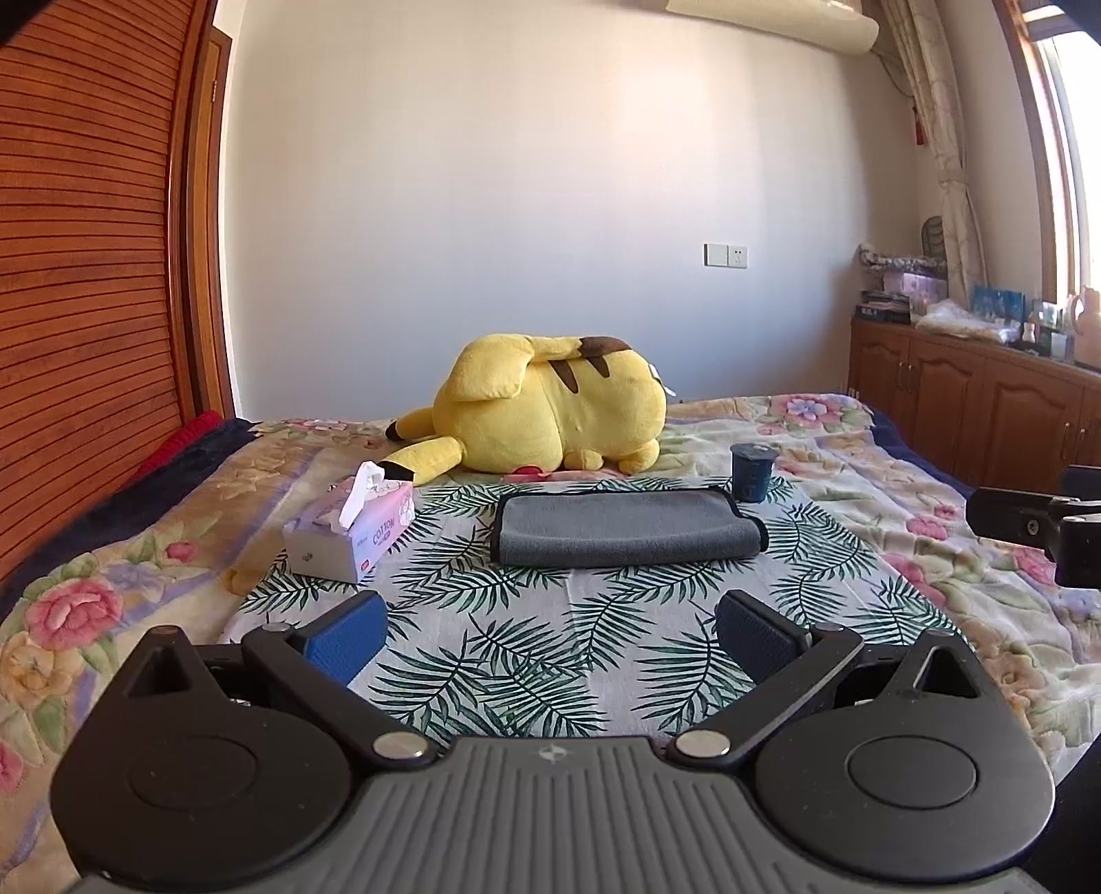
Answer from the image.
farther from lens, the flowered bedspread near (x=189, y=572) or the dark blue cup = The dark blue cup
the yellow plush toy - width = 208 millimetres
